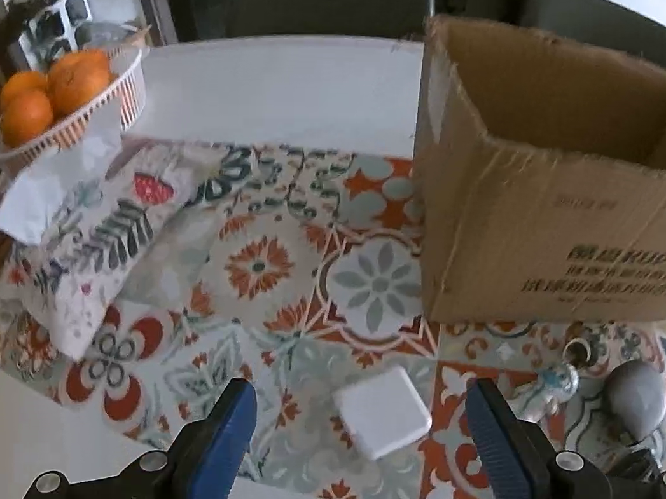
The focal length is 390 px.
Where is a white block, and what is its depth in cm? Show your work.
Pixel: (384, 410)
Edges: (348, 429), (419, 396)
Span in pixels = √((419 − 348)² + (429 − 396)²) = 78 px
Actual span ≈ 4.3 cm
Distance = focal length × actual span ÷ span in pixels = 390 × 4.3 ÷ 78 = 21.5 cm
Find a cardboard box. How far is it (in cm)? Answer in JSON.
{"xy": [582, 187], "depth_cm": 14.4}
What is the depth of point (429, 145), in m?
0.233
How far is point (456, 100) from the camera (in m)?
0.161
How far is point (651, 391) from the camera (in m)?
0.203
